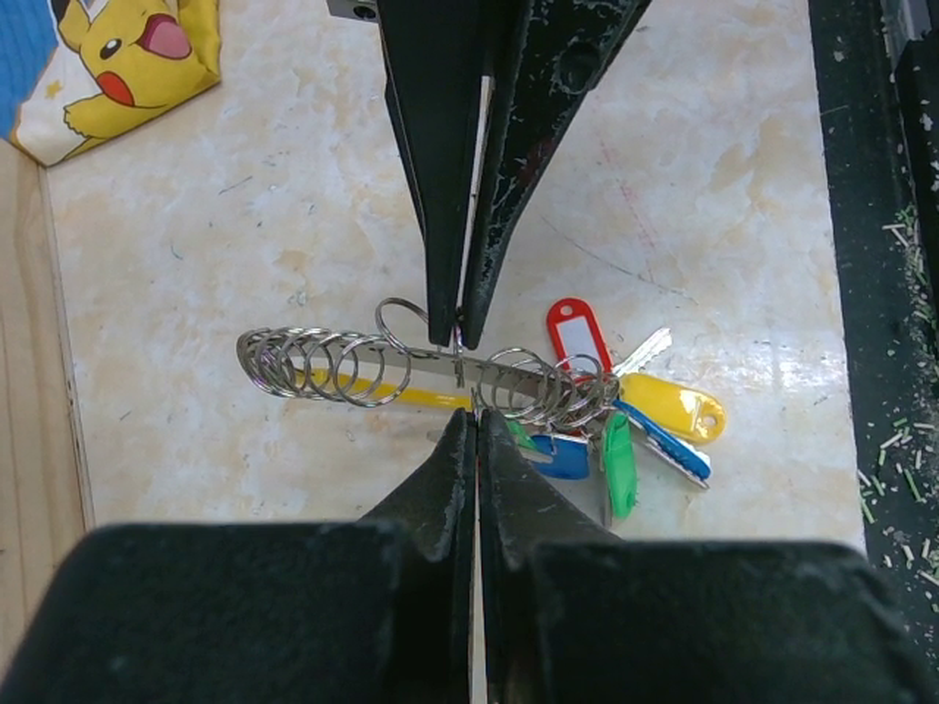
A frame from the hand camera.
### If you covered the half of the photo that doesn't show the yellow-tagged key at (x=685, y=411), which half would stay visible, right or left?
right

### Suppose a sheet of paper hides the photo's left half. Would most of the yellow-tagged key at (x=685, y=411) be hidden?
no

